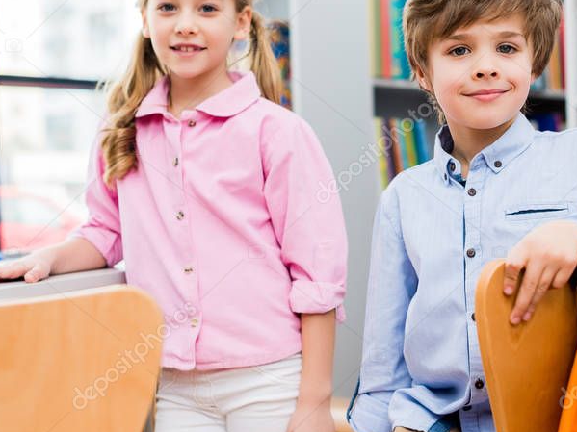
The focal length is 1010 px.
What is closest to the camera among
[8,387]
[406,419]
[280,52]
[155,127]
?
[8,387]

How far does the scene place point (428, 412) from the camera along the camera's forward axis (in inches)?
54.7

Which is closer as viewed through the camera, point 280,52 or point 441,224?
point 441,224

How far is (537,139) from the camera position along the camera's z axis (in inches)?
56.3

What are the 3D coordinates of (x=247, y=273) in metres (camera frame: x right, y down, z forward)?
(-0.06, 0.09, 1.55)

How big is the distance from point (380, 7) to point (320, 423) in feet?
5.54

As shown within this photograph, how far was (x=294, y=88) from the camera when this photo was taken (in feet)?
8.65

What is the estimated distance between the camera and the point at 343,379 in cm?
275

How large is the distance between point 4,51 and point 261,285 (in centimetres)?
161

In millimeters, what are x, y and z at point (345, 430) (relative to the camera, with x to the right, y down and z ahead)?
(100, 379, 1784)

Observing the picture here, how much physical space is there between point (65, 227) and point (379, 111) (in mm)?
1045

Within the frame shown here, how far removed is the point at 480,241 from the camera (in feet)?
4.53

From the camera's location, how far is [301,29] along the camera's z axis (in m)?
2.64

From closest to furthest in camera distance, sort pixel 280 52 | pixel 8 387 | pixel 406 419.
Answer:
pixel 8 387
pixel 406 419
pixel 280 52

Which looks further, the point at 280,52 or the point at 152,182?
the point at 280,52

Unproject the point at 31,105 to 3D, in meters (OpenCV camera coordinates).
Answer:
(-0.75, -0.32, 2.98)

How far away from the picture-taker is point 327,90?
8.89 feet

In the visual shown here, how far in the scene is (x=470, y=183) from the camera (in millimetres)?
1415

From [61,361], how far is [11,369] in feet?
0.16

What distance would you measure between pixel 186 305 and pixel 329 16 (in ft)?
4.56

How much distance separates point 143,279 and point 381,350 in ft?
1.27

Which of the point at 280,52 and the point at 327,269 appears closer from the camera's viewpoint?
the point at 327,269

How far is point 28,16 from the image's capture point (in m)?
2.94
